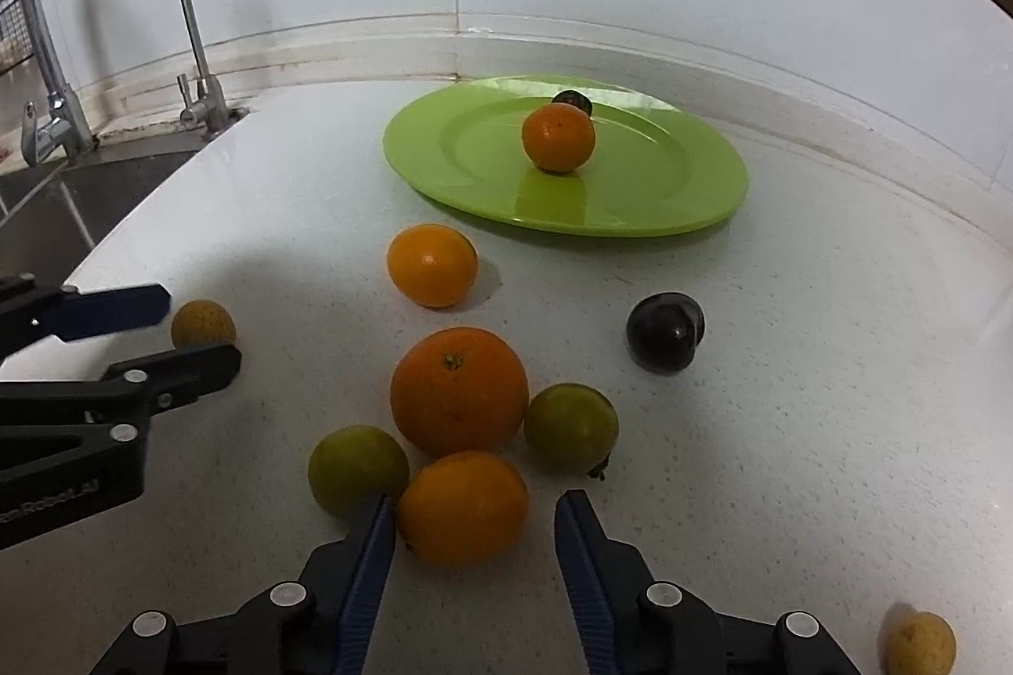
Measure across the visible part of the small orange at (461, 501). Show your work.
Physical span ≈ 2.9 cm
Endpoints: (448, 455), (479, 562)
Span in pixels = sqrt((479 - 448)^2 + (562 - 455)^2) = 111 px
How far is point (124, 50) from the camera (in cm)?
38.9
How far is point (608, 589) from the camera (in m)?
0.079
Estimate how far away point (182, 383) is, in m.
0.130
